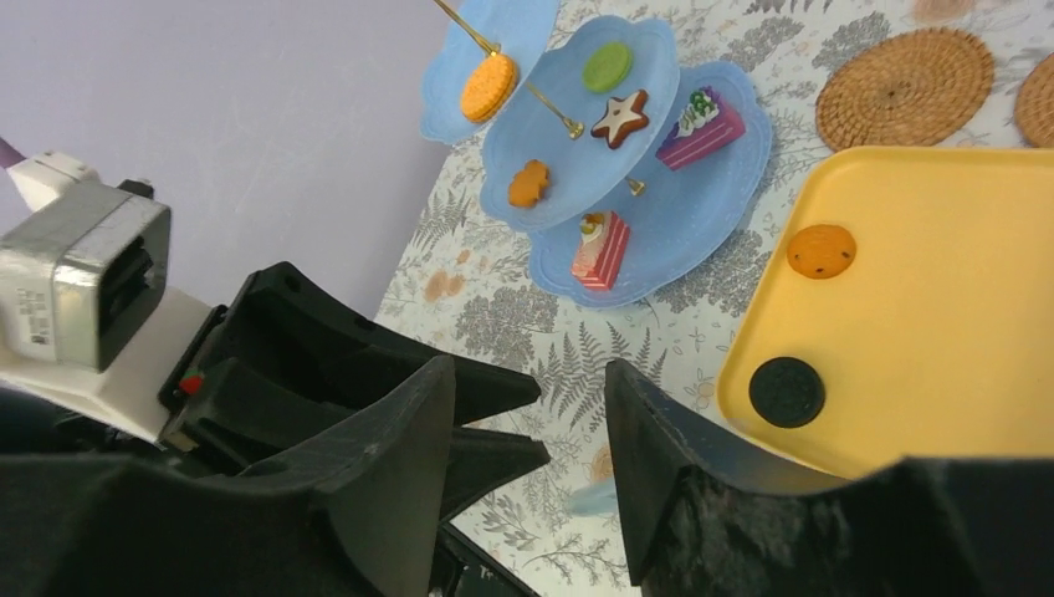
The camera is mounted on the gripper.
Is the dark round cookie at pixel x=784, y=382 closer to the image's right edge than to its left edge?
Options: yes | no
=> yes
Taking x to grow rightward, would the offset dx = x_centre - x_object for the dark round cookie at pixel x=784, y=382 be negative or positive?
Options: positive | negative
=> negative
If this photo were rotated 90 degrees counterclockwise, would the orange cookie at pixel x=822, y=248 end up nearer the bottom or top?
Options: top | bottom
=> top
